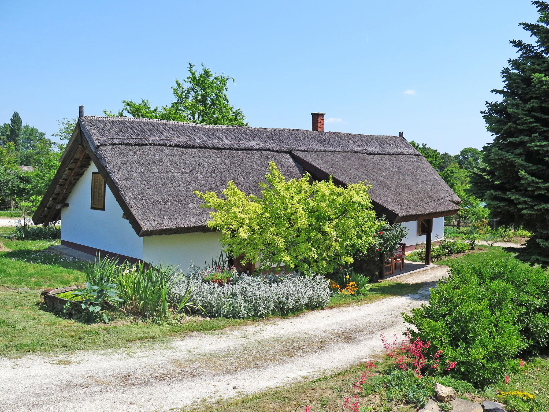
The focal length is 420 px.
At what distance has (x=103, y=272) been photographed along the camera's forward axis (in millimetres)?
9156

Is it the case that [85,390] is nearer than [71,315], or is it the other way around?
[85,390]

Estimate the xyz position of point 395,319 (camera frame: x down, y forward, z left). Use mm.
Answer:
(2686, 9875, -2870)

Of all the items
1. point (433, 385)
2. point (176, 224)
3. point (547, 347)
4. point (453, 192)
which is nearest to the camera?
point (433, 385)

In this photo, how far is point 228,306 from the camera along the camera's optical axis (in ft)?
30.9

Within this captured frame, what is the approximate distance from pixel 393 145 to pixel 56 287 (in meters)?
19.6

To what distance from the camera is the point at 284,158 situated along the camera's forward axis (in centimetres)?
1720

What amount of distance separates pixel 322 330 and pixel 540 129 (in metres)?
8.27

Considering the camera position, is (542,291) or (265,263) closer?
(542,291)

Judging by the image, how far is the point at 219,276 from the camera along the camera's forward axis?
10.4 m

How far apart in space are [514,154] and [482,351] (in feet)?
25.7

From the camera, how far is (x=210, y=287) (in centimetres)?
970

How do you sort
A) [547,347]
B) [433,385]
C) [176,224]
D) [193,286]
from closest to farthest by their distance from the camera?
[433,385], [547,347], [193,286], [176,224]

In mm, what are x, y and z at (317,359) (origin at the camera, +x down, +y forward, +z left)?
(2631, 7152, -739)

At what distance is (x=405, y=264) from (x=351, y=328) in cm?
988

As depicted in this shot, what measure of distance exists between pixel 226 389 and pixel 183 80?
3417 cm

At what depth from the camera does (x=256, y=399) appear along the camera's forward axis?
5.49m

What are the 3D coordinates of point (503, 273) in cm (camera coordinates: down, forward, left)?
(131, 811, -446)

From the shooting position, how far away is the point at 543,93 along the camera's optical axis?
11.2m

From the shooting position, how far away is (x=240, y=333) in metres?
8.39

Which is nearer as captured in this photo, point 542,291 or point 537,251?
point 542,291

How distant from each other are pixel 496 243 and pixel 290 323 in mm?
18275

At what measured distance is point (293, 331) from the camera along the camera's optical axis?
8633mm
